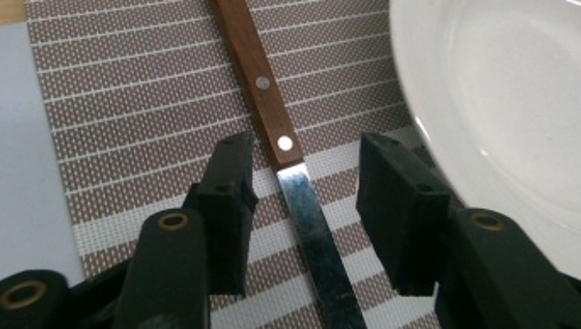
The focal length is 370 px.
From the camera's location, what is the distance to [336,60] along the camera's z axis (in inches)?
7.13

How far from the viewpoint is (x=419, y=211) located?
80mm

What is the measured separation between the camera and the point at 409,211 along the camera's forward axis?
8.1 centimetres

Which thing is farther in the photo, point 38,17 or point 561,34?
point 561,34

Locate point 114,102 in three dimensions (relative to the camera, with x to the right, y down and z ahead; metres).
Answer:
(-0.072, -0.025, 0.146)

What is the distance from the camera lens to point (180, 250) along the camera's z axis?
6.5 cm

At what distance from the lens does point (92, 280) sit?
0.218 ft

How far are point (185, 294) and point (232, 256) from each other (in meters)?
0.025

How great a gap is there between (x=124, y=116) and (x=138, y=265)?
0.335 ft

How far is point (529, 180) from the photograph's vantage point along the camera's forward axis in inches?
7.20

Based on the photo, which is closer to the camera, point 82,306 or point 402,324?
point 82,306

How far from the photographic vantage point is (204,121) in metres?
0.154

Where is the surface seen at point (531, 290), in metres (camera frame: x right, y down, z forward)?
(0.037, 0.019, 0.059)

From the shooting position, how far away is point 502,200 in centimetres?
14.9

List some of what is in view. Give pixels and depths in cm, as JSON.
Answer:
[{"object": "striped mat", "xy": [122, 107], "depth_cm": 14.7}, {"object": "white plate", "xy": [520, 82], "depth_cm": 20.1}, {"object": "knife", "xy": [283, 153], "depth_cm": 15.1}]

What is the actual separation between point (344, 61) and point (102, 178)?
0.401 feet

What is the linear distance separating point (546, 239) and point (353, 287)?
3.04 inches

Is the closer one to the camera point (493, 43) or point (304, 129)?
point (304, 129)
